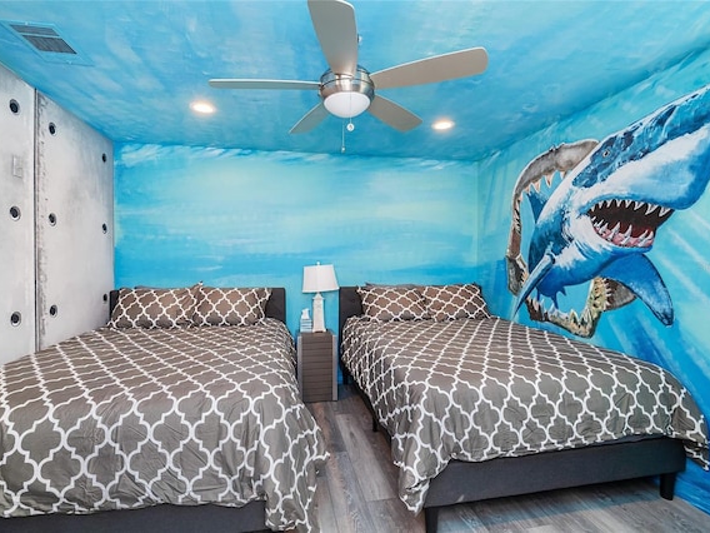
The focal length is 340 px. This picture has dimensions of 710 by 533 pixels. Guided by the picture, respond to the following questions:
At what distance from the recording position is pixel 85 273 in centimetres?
270

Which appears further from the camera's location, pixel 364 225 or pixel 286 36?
pixel 364 225

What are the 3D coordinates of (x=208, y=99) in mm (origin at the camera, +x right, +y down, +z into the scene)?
(-1000, -1133, 2286)

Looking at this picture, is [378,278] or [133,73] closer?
[133,73]

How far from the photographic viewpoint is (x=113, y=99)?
227 cm

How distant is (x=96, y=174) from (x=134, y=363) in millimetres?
1986

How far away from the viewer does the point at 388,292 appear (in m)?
3.30

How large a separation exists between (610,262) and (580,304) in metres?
0.38

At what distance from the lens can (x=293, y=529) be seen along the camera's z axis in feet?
5.27

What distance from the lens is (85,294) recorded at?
2.69 m

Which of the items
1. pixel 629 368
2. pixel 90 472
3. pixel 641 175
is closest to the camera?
pixel 90 472

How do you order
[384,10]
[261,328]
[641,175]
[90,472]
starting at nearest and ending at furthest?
[90,472] → [384,10] → [641,175] → [261,328]

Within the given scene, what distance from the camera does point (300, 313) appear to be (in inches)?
138

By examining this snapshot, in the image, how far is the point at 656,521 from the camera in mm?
1718

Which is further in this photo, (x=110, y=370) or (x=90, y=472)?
(x=110, y=370)

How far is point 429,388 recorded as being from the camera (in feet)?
5.27

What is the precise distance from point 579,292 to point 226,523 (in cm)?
262

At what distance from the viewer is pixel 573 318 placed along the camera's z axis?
2.63 m

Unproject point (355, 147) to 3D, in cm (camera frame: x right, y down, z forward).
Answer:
(0, -116, 332)

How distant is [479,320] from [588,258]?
1.03 metres

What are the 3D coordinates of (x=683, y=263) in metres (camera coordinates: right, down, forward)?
(1.81, -0.02, 1.96)

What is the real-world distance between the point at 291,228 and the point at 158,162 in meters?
1.41

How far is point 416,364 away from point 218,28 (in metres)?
1.94
